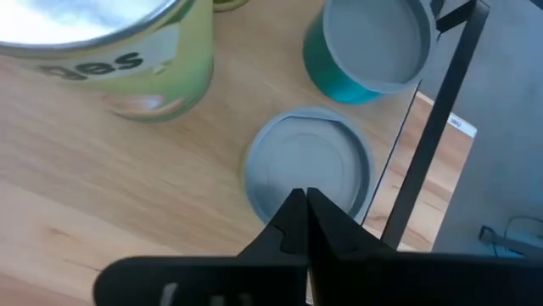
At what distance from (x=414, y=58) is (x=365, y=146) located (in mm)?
53

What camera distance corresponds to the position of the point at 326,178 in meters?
0.156

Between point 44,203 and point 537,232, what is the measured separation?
176.8 centimetres

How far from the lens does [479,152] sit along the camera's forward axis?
3.967 feet

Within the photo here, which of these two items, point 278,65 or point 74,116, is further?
point 74,116

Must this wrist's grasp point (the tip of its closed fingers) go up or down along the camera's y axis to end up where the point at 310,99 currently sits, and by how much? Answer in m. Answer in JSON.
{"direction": "up", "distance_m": 0.050}

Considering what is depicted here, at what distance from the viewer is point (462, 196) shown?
1.178 m

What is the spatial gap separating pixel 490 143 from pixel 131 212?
58.31 inches

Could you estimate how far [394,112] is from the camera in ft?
0.573

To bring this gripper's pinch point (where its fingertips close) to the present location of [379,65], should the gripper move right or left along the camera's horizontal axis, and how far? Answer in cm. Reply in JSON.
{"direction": "right", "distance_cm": 4.4}

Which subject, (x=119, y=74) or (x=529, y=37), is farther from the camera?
(x=529, y=37)

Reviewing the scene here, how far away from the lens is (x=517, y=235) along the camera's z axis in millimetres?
1222

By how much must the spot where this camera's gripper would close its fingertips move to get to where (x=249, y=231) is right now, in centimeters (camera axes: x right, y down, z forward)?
(-2.4, 2.4, 4.2)

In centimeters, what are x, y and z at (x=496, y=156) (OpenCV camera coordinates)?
(101.4, 1.3, 122.5)

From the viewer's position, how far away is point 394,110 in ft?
0.572

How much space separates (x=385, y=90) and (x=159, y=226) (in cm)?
24.5

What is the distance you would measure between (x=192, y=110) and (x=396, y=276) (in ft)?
0.431

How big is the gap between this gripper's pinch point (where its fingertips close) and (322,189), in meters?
0.050

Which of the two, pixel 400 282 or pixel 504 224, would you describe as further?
pixel 504 224

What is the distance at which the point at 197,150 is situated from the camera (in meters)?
0.146

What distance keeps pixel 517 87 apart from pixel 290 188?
1.635 meters

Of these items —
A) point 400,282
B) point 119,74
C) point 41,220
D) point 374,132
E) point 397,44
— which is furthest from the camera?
point 41,220

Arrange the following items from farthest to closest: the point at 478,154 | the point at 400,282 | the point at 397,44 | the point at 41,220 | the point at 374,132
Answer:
the point at 478,154, the point at 41,220, the point at 374,132, the point at 397,44, the point at 400,282

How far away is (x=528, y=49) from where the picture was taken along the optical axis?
1.295 metres

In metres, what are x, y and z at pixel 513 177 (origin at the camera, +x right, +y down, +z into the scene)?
(1.102, 0.107, 1.237)

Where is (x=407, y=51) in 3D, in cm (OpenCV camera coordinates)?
(7.1, -5.4, 14.4)

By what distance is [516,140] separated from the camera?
125.2 cm
